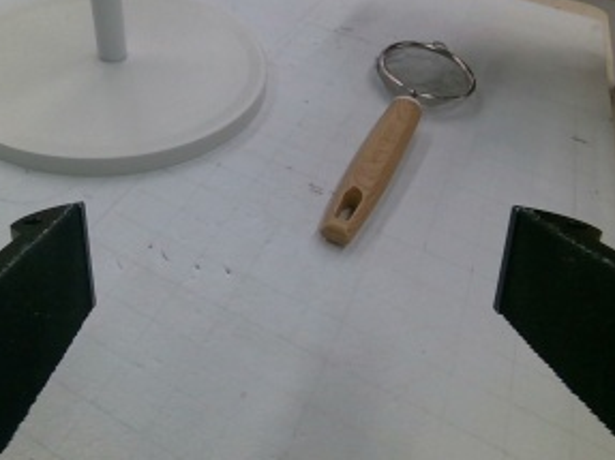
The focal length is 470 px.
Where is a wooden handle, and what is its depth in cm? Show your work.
Pixel: (367, 176)
Edges: (354, 160), (388, 180)
Span in the image = √((388 − 354)² + (180 − 160)²) = 39 px
Actual span ≈ 2.1 cm
Depth = focal length × actual span ÷ span in the image = 470 × 2.1 ÷ 39 = 25.3 cm
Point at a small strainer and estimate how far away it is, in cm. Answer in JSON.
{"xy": [427, 75], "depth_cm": 35.9}
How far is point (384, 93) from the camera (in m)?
0.337
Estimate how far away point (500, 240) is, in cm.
24.9
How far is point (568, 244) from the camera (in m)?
0.081
